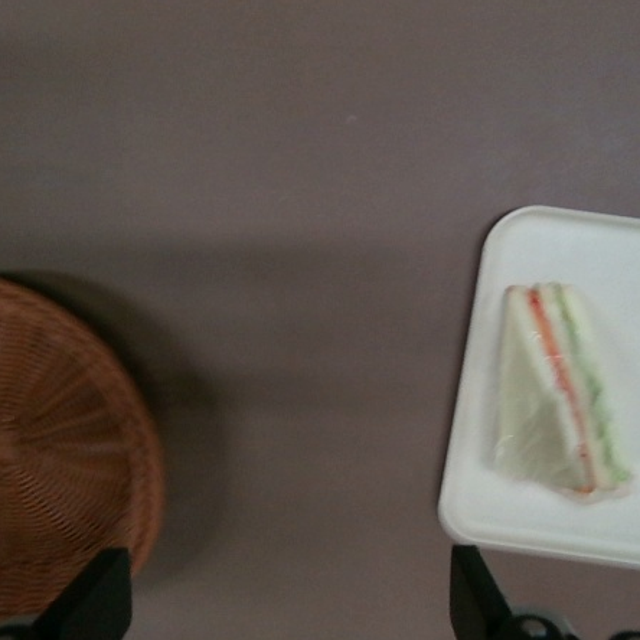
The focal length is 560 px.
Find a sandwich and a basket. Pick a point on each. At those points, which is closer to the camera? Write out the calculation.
Sandwich: pixel (561, 397), depth ≈ 40.5 cm
Basket: pixel (6, 447), depth ≈ 44.6 cm
Depths: 40.5 < 44.6
Closer to the camera: sandwich
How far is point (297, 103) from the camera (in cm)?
38.5
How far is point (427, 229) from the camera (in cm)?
40.0
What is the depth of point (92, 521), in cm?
45.0
